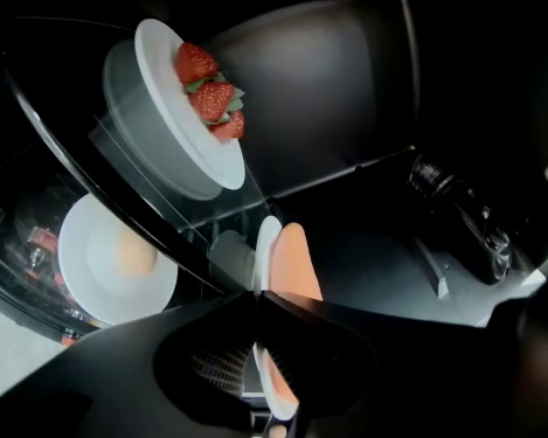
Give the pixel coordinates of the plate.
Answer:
(265, 249)

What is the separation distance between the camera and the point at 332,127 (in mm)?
261

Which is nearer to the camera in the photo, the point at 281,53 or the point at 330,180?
the point at 281,53

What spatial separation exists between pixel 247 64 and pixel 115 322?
323mm

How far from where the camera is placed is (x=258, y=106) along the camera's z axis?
0.724 ft

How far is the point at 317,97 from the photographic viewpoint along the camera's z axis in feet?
0.734

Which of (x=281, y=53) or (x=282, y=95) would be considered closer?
(x=281, y=53)

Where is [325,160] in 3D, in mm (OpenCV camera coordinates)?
(92, -102, 301)

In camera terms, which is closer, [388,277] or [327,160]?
[388,277]

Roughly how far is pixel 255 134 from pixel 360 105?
0.576ft

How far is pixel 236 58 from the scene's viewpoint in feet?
0.559

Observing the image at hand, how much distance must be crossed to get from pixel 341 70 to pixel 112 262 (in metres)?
0.362

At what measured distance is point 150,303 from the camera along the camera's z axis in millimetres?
155

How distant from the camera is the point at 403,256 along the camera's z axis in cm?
22.3

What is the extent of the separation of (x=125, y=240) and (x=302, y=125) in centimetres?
27.4

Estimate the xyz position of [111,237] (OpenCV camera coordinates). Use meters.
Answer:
(-0.148, 0.020, 0.125)

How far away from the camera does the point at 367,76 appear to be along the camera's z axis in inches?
8.12

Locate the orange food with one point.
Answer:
(296,265)

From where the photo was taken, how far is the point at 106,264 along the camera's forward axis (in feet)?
0.392
